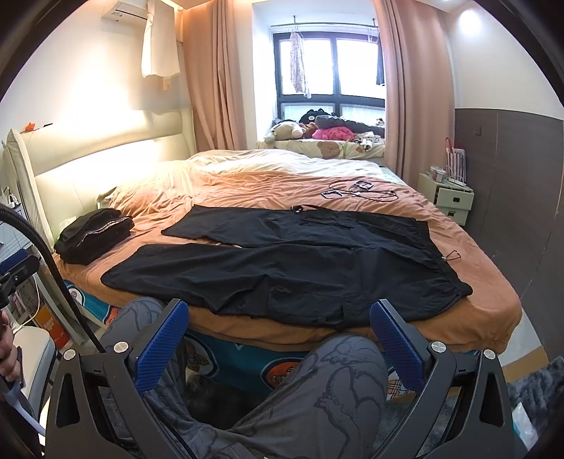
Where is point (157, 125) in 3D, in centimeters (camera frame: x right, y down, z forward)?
(-86.3, -82.7, 126.6)

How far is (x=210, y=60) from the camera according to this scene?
126.8cm

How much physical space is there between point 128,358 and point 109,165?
4.235 feet

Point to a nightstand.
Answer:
(448, 198)

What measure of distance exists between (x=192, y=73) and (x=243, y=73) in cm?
46.7

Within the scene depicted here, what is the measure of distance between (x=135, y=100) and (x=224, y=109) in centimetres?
67.4

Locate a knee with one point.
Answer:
(338, 385)

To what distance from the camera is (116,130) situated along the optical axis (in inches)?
35.84

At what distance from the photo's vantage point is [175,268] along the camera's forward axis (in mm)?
401

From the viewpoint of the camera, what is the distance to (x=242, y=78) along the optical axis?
52.12 inches

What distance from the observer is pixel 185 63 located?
51.64 inches

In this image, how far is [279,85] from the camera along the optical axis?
71.99 inches

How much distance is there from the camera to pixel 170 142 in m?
1.444

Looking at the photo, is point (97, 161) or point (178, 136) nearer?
point (97, 161)

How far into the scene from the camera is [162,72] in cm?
108.1

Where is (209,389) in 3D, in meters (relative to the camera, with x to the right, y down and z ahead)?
(-0.227, 0.485, 0.595)

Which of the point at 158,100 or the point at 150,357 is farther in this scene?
the point at 158,100

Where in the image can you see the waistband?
[441, 261]

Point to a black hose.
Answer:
(63, 290)

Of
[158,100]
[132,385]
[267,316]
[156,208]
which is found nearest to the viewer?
[132,385]

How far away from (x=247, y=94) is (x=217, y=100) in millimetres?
241
